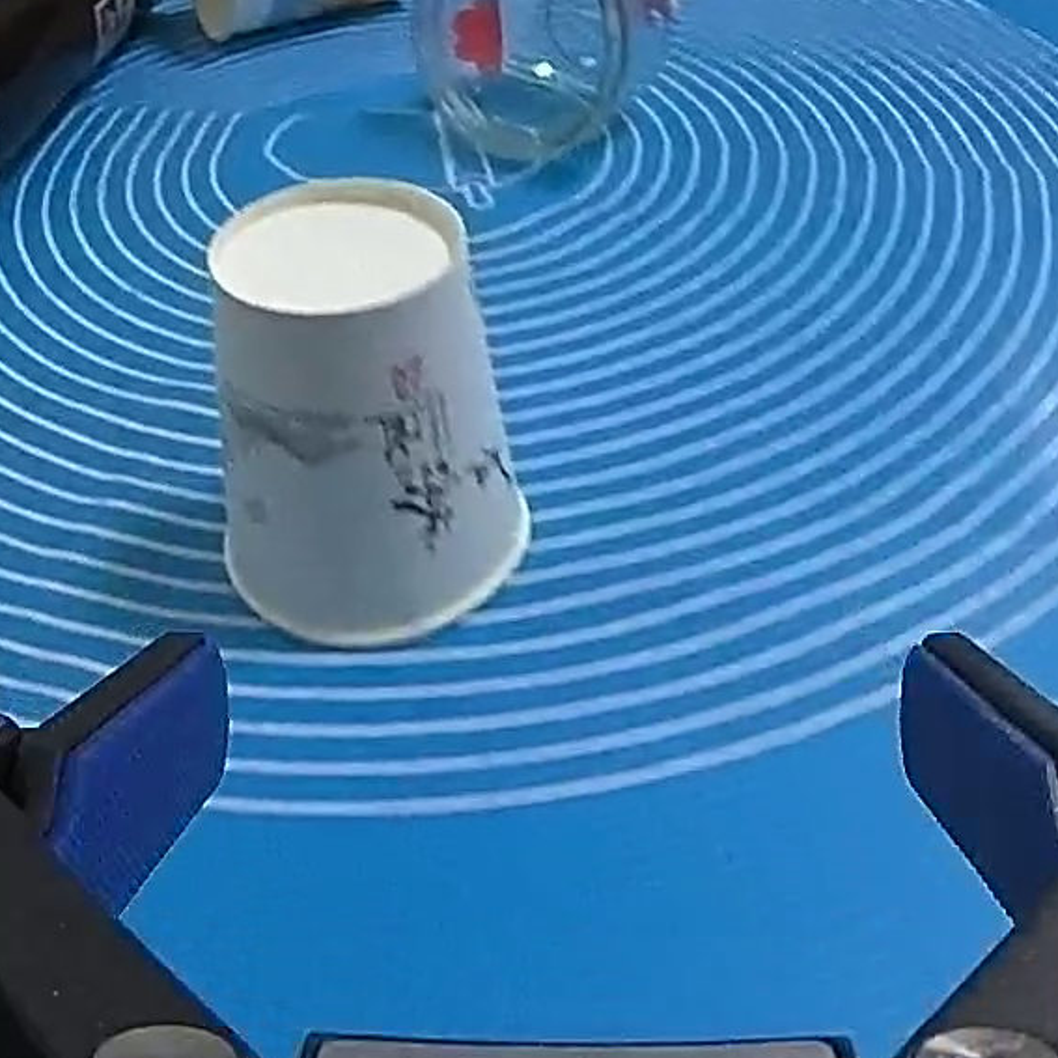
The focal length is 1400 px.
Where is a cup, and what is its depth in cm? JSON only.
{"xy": [361, 418], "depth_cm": 26.5}
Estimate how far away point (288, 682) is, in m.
0.282
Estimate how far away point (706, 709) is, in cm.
27.7
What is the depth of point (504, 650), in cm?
29.0
